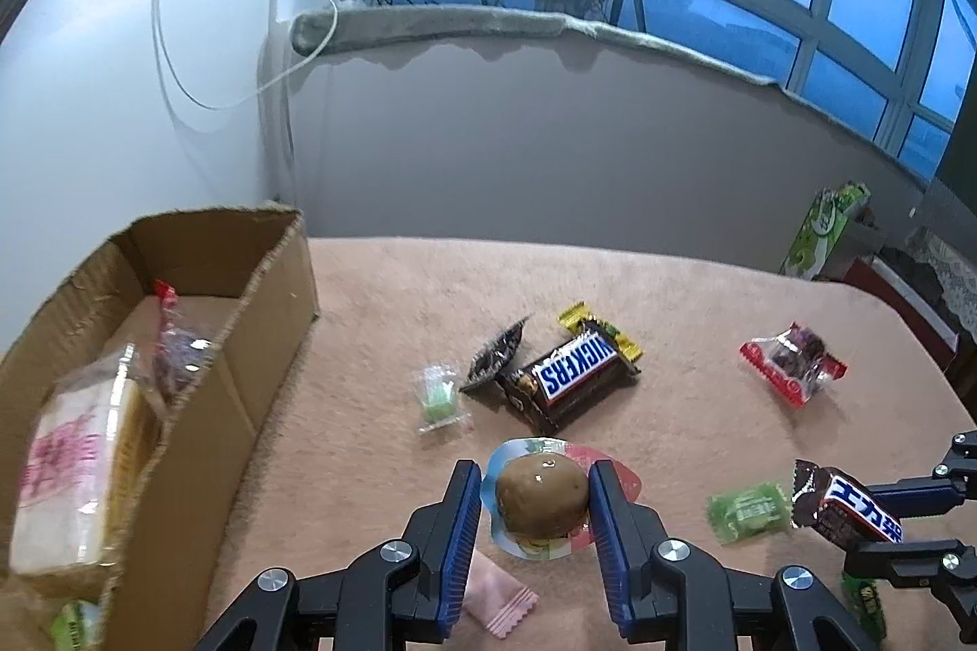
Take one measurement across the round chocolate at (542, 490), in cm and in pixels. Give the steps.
Actual size ≈ 2.6 cm
Edge pixels: (542, 453), (542, 540)
Size in the image = 540 − 453 = 87 px
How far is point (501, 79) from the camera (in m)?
0.536
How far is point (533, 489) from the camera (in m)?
0.112
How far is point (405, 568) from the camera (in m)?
0.074
